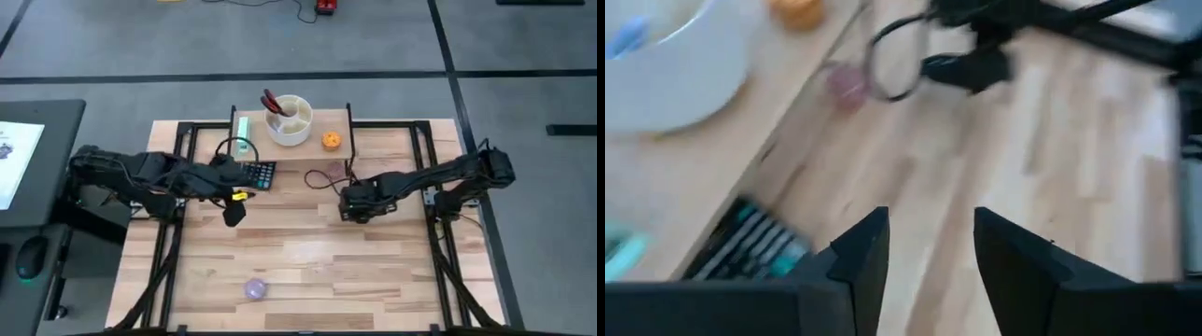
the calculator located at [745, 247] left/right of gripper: left
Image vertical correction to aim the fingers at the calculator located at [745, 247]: down
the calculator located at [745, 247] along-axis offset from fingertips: 20.4 cm
